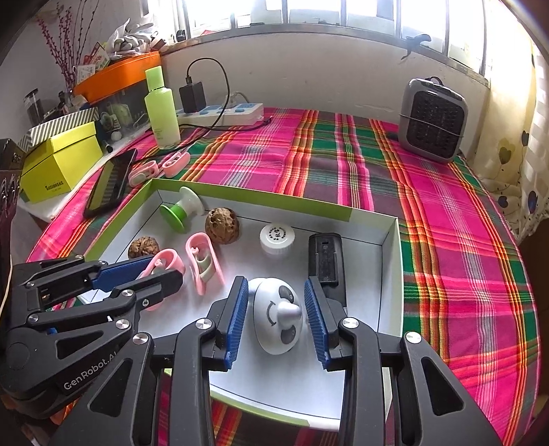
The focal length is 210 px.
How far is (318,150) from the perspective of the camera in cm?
28.8

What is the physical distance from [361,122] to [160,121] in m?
0.39

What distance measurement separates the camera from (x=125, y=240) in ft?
0.59

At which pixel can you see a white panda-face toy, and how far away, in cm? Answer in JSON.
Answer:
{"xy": [279, 315], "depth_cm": 10.7}

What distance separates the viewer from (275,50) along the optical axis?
40.7 centimetres

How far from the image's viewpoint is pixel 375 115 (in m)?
0.46

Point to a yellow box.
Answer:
(61, 169)

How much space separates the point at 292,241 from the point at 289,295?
48 millimetres

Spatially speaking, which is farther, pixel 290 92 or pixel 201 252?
pixel 290 92

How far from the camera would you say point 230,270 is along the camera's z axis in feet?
0.54

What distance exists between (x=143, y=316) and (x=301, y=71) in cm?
57.0

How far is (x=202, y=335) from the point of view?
70mm

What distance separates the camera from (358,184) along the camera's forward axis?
0.23 meters

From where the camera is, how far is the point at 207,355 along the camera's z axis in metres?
0.06

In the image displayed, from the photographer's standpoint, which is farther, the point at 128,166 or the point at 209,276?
the point at 128,166

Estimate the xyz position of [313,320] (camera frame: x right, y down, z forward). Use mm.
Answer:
(18, 45, 91)

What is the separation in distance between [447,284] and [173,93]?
76.6 centimetres

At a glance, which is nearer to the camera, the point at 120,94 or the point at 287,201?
the point at 287,201

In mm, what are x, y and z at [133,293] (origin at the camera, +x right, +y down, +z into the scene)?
(-79, 39, 96)
